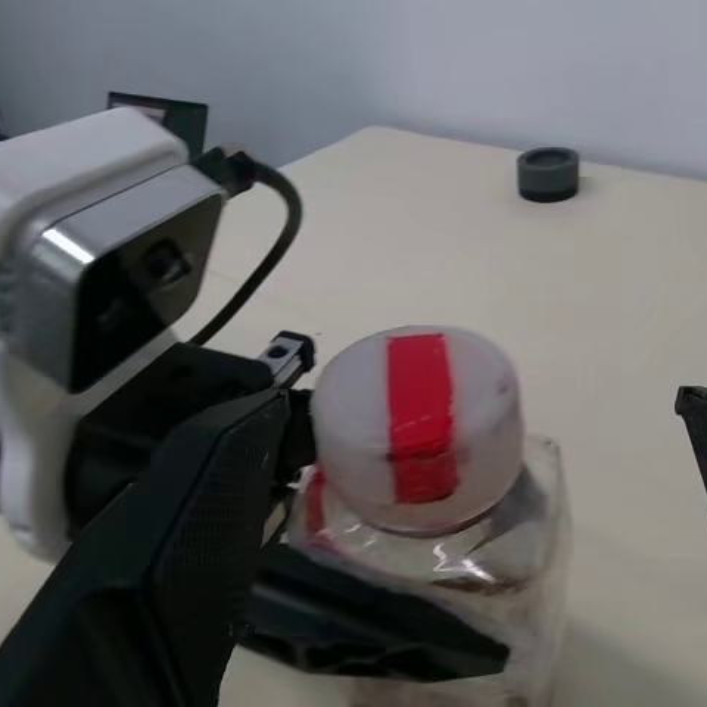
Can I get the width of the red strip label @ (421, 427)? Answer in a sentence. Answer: The real-world width of the red strip label @ (421, 427) is close to 0.4 inches.
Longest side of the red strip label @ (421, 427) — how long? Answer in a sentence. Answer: Lengthwise, the red strip label @ (421, 427) comes in at around 1.2 inches.
